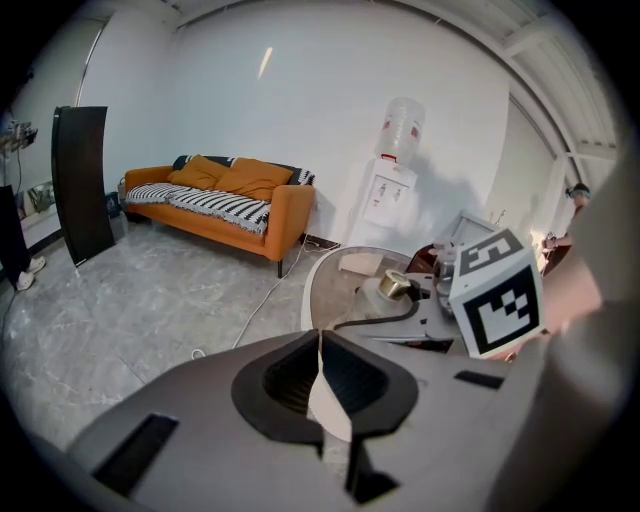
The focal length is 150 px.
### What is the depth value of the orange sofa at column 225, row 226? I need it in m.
It's 0.751 m away.

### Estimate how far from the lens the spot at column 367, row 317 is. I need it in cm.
About 15.3 cm.

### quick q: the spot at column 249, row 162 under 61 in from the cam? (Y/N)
Y.

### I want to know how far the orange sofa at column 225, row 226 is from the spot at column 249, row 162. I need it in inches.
28.1 in

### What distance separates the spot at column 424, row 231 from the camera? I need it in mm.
It's about 1303 mm away.

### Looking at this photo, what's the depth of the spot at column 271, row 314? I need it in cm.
It's roughly 72.5 cm from the lens.

